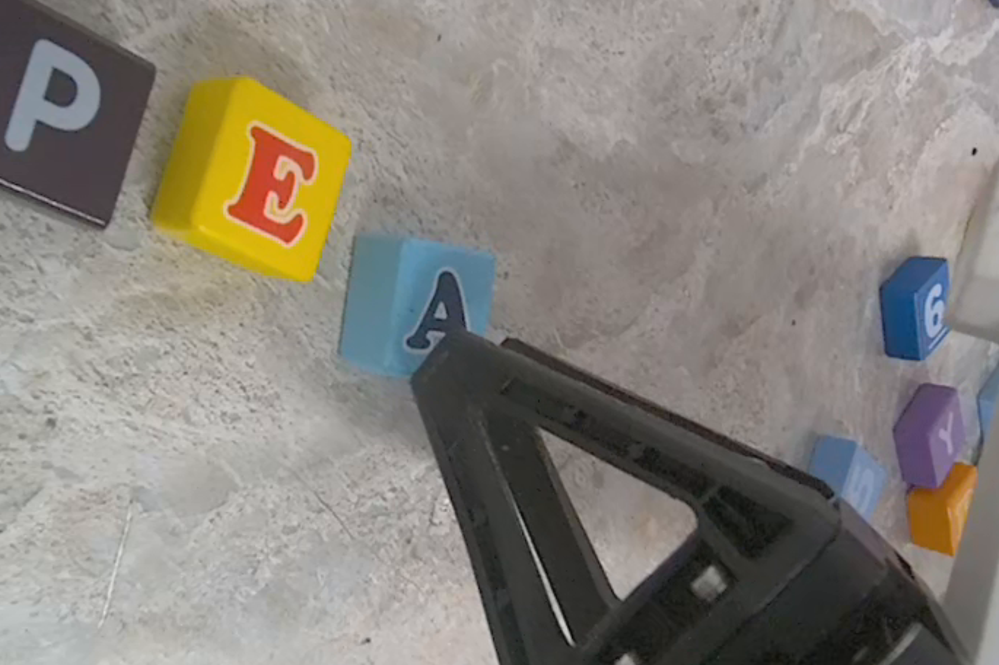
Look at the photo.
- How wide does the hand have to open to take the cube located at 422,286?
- Approx. 3.3 centimeters
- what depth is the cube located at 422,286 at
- Approx. 21.3 centimeters
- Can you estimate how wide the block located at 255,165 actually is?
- Approx. 3.2 centimeters
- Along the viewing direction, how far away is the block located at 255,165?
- Approx. 18.2 centimeters
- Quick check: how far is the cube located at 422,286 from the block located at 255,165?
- Approx. 4.8 centimeters
